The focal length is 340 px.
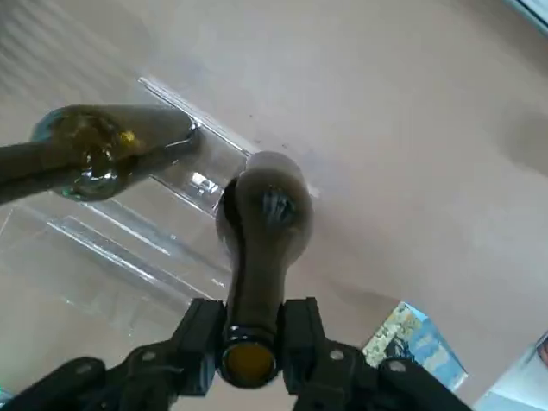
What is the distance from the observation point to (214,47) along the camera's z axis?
0.44 metres

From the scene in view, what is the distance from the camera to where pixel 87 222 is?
1.633ft

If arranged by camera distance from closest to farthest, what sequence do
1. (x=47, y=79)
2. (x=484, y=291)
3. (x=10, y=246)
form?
(x=47, y=79)
(x=10, y=246)
(x=484, y=291)

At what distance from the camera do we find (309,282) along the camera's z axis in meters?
0.53

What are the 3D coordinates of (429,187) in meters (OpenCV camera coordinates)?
(0.232, -0.026, 0.495)

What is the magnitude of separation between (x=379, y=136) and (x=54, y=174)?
406 mm

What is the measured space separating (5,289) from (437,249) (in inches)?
26.85

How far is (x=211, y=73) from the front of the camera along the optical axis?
1.481ft

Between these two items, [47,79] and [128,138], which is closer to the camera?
[128,138]

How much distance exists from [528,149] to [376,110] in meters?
0.24

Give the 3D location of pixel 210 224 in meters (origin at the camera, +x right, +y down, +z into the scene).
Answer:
(-0.096, 0.029, 0.502)

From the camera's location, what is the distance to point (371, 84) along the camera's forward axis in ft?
1.50

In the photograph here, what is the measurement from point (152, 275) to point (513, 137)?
0.58 meters

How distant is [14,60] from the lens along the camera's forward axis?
0.44 meters

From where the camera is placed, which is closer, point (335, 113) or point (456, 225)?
point (335, 113)

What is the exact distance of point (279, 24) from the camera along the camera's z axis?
1.438 ft

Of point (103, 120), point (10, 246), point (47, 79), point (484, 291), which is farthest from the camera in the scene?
point (484, 291)

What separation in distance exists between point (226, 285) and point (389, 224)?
270 millimetres

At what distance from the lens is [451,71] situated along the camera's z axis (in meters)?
0.46

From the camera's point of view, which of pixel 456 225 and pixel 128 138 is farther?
pixel 456 225

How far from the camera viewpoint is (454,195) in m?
0.50

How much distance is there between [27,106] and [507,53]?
2.169ft

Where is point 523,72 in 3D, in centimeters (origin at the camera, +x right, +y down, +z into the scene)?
(34.5, -18.5, 45.8)
